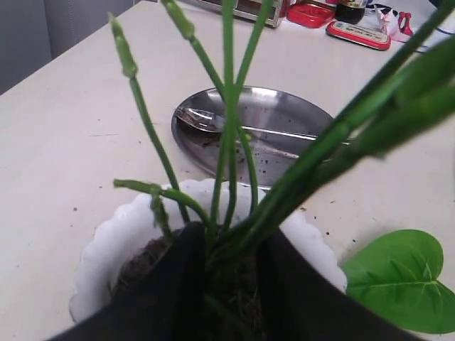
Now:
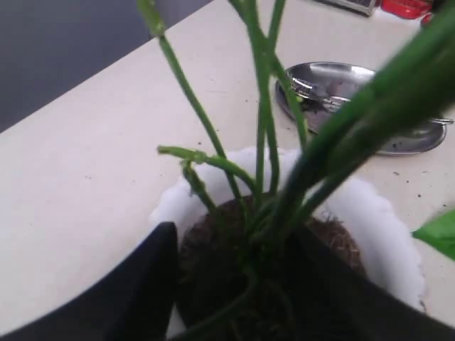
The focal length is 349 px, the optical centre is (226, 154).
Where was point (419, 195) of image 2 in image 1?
[327, 233]
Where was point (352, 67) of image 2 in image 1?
[254, 89]
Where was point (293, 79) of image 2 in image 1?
[192, 110]
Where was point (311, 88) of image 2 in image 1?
[211, 119]
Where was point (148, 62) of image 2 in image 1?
[19, 105]
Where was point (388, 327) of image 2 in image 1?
on the gripper
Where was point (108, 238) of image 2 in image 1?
out of view
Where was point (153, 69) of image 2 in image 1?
[25, 114]
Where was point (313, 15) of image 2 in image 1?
[218, 31]
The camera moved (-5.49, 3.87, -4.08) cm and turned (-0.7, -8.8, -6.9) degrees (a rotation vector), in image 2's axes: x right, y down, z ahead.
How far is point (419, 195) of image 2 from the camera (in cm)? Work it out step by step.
In image 1: (327, 233)
Lens distortion: small
Without the rotation = (327, 233) rotated by (0.7, 8.8, 6.9) degrees = (377, 248)
Parallax in y = 248 − 195 = 53 px
Pixels from centre = 248 − 154 = 94 px
Depth = (focal length × move down − pixels from centre × move ahead) ÷ parallax = (349 × 3.87 − 94 × (-4.08)) ÷ 53 = (1350.63 − (-383.52)) ÷ 53 = 1734.15 ÷ 53 = 32.7 cm
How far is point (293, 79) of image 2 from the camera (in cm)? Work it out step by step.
In image 1: (192, 110)
Lens distortion: small
Without the rotation = (192, 110) rotated by (0.7, 8.8, 6.9) degrees = (251, 105)
Parallax in x = 251 − 293 = -42 px
Pixels from centre = 251 − 226 = 25 px
Depth = (focal length × move right − pixels from centre × move ahead) ÷ parallax = (349 × (-5.49) − 25 × (-4.08)) ÷ (-42) = (-1916.01 − (-102)) ÷ (-42) = -1814.01 ÷ (-42) = 43.2 cm
